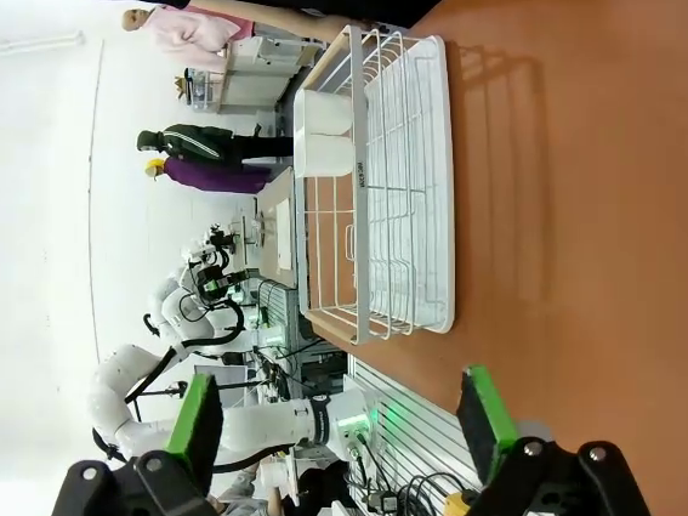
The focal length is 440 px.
greater camera distance (the point at column 97, row 131, the white plastic cutlery cup at column 325, row 141) = The point at column 97, row 131
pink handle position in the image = Can't see any pink handle
